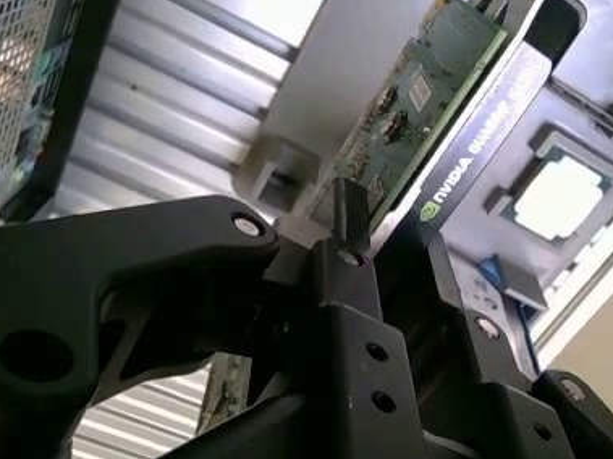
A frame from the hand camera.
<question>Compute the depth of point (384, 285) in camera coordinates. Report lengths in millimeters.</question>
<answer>140 millimeters</answer>
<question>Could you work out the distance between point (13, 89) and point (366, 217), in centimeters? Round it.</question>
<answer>23 centimeters</answer>
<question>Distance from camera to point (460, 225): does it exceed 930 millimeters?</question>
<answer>No</answer>
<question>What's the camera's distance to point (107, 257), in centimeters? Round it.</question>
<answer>9 centimeters</answer>
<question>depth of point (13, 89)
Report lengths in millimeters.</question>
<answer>300 millimeters</answer>
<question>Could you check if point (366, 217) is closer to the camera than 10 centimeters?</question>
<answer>No</answer>
